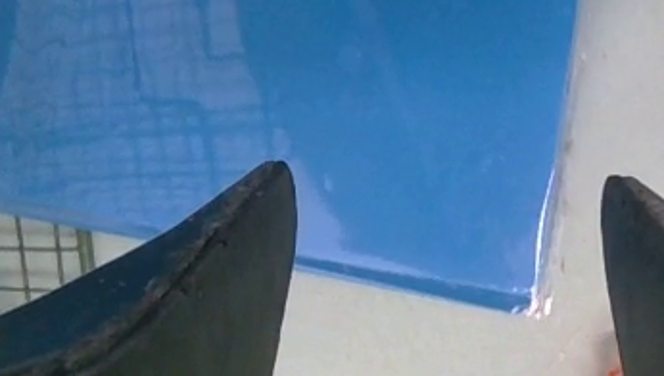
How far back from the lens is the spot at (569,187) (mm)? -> 203
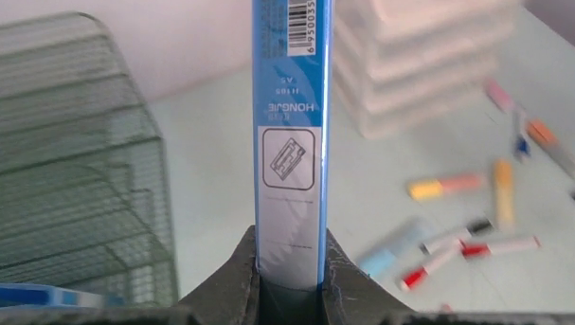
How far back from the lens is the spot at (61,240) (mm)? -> 604
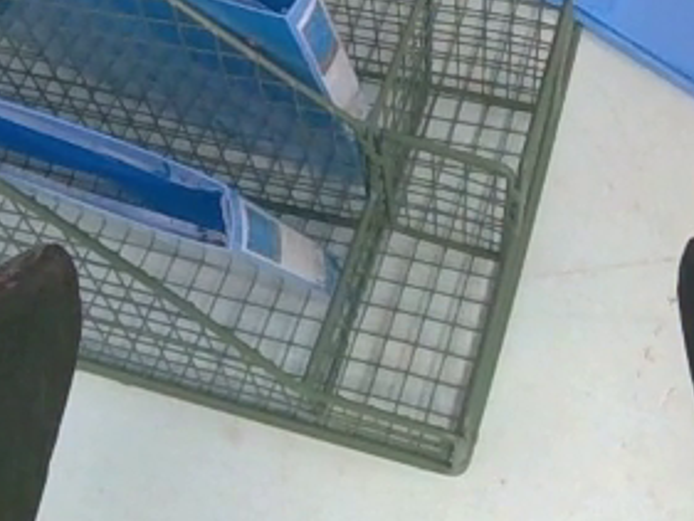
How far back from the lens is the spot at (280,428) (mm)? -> 443
